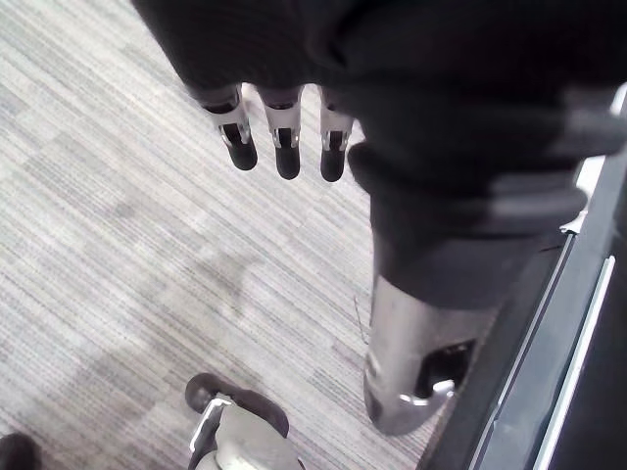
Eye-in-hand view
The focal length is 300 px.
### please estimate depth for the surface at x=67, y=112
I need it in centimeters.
58.4 cm

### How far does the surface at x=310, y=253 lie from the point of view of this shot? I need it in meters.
0.614 m

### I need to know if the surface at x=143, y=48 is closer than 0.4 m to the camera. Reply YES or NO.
NO

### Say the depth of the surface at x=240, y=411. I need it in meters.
0.378 m

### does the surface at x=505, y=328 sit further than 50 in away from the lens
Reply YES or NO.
NO

